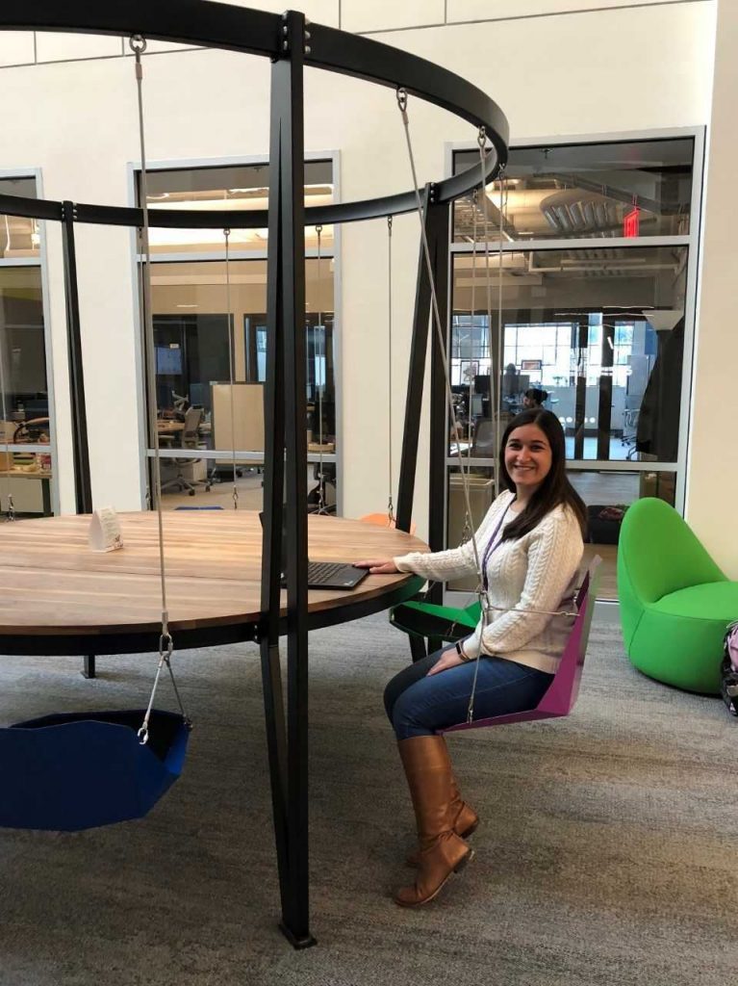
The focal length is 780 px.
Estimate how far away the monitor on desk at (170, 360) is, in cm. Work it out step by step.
Opposite edges: (171, 345), (171, 375)
True size ≈ 20.8 cm
Size in pixels = 375 − 345 = 30 px
Distance from the camera = focal length × true size / size in pixels = 780 × 20.8 / 30 = 540.8 cm
